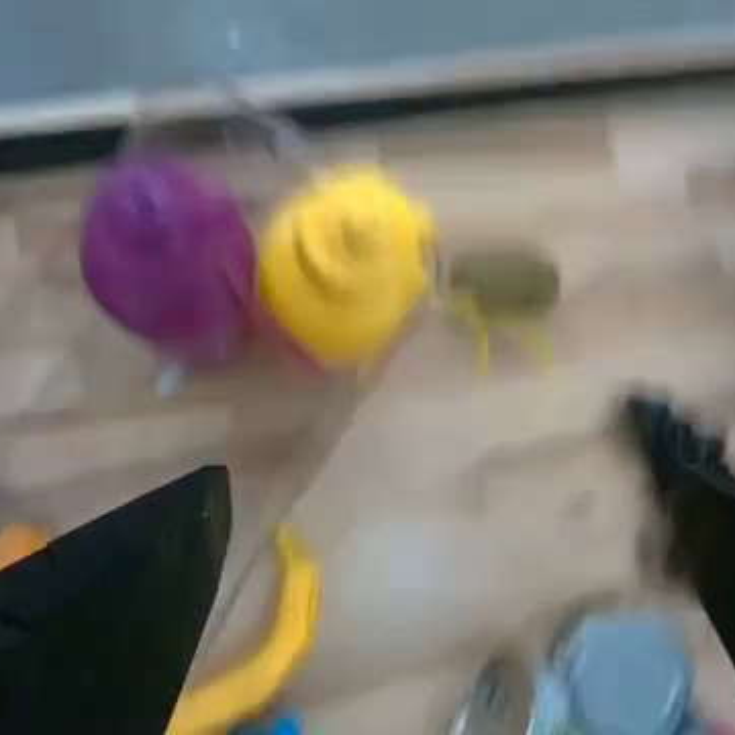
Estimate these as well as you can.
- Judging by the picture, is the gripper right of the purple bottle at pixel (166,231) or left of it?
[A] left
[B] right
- B
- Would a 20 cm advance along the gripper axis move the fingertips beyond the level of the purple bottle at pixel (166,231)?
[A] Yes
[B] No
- A
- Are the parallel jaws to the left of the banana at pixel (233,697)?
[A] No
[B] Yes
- A
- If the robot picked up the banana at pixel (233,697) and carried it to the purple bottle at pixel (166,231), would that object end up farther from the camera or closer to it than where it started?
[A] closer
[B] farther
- A
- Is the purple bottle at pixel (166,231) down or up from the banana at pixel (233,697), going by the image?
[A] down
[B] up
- B
